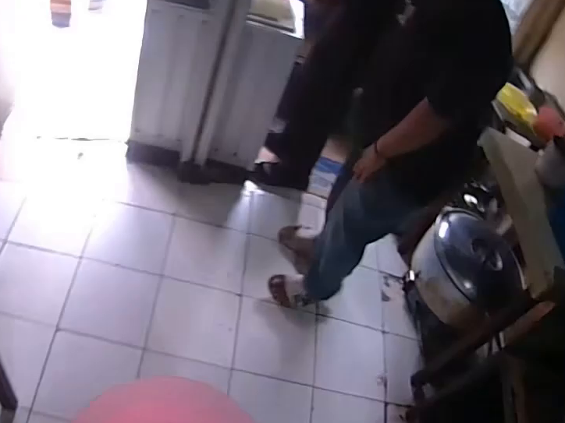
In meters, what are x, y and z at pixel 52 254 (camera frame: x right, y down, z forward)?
(-0.803, 0.135, 1.552)

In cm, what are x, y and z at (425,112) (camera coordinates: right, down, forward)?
(34.6, -24.4, 110.0)

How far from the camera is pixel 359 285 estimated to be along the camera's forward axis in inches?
73.68

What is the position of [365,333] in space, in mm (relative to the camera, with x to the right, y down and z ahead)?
(325, 442, 1765)

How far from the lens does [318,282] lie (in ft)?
5.449

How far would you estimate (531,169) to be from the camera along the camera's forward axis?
166.2 centimetres

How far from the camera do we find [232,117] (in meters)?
1.836

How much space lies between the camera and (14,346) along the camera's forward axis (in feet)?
4.150

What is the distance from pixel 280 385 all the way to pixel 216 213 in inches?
28.62

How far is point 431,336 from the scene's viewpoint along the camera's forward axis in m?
1.764

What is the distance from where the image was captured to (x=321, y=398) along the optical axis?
152.4cm

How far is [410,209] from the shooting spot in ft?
5.549

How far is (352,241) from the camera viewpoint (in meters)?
1.455
